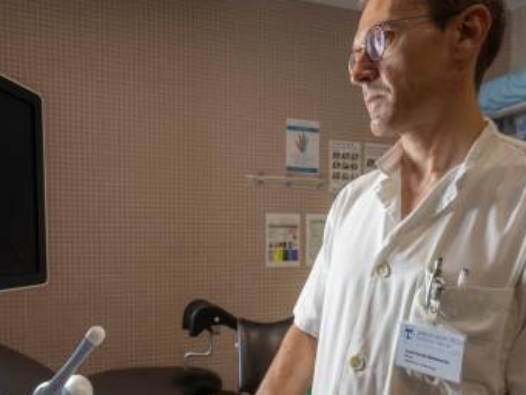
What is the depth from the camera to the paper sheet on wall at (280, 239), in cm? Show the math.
Edges: (282, 213), (282, 266)
True size across the line of sight ≈ 29.0 cm
Size in the image = 266 − 213 = 53 px
Focal length ≈ 470 px
Depth = focal length × true size ÷ size in the image = 470 × 29.0 ÷ 53 = 257.2 cm
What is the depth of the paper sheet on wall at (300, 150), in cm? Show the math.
Edges: (303, 119), (302, 174)
True size across the line of sight ≈ 30.0 cm
Size in the image = √((303 − 302)² + (174 − 119)²) = 55 px
Depth = focal length × true size ÷ size in the image = 470 × 30.0 ÷ 55 = 256.4 cm
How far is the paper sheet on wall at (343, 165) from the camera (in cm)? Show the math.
Edges: (336, 139), (336, 192)
True size across the line of sight ≈ 29.7 cm
Size in the image = 192 − 139 = 53 px
Depth = focal length × true size ÷ size in the image = 470 × 29.7 ÷ 53 = 263.4 cm
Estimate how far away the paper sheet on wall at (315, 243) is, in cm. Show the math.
Edges: (309, 213), (309, 266)
True size across the line of sight ≈ 29.4 cm
Size in the image = 266 − 213 = 53 px
Depth = focal length × true size ÷ size in the image = 470 × 29.4 ÷ 53 = 260.7 cm
